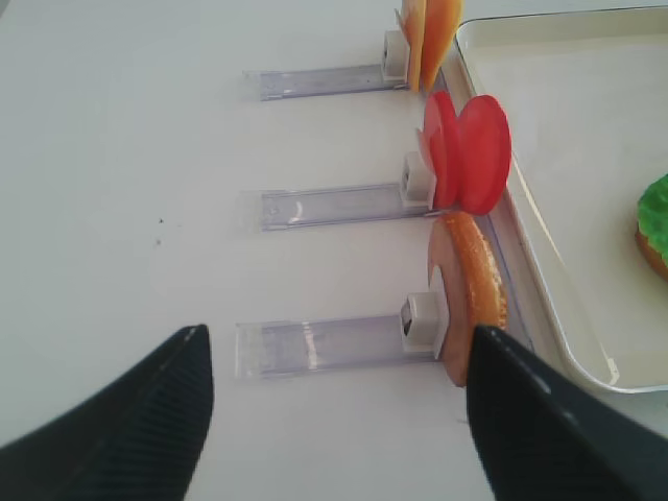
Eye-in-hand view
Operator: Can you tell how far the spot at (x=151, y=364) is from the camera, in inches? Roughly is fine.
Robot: 4
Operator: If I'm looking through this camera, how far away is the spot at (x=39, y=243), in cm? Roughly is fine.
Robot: 38
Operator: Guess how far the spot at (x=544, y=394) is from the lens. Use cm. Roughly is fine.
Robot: 9
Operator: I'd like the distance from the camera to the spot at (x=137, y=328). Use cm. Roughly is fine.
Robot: 34
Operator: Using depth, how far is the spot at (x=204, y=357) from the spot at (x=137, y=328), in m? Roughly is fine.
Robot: 0.25
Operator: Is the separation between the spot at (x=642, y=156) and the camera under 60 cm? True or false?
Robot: True.
